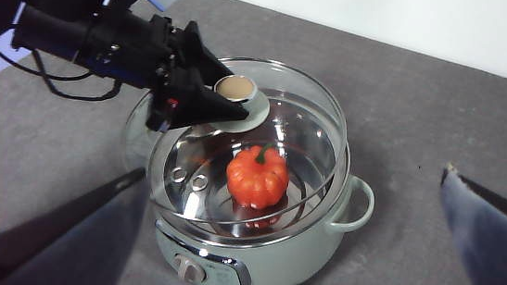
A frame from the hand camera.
Input: Which way is the knob from the gripper, left or right?
Output: Left
Input: whats the distance gripper tips -> the pot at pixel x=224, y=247
In millimetres, please. No need to be exact.
Output: Approx. 311 millimetres
Input: Along the gripper's forward direction, how far do the fingertips have left to the knob (millimetres)? No need to be exact.
Output: Approx. 227 millimetres
